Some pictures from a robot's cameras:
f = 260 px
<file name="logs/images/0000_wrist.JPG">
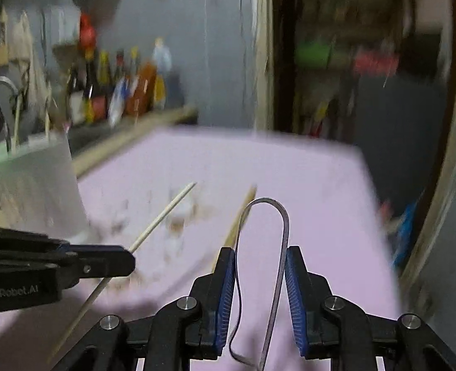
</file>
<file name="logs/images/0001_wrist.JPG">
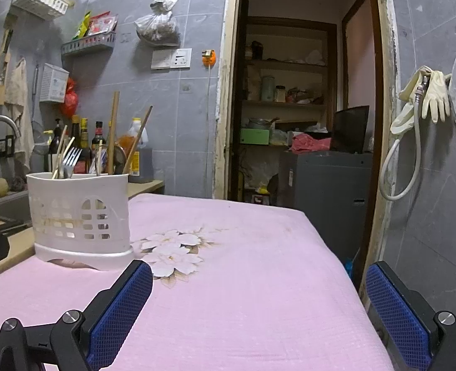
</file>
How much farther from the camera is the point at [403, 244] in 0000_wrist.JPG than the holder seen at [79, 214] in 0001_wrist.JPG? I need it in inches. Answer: 26.1 inches.
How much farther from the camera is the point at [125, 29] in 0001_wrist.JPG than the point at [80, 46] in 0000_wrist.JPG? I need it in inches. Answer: 5.6 inches.
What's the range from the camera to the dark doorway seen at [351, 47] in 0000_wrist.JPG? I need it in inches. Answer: 62.8 inches.
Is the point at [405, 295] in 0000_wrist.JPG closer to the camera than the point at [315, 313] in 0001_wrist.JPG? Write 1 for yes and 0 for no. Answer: 0
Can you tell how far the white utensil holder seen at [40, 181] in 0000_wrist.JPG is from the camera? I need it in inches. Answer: 8.0 inches.
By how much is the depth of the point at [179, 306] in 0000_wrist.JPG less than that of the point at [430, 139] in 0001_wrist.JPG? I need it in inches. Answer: 26.8 inches.
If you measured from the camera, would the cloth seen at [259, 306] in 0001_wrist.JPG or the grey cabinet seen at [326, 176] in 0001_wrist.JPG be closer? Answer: The cloth.
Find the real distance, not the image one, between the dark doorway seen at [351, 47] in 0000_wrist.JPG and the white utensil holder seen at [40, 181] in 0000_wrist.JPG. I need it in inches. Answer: 81.3 inches.
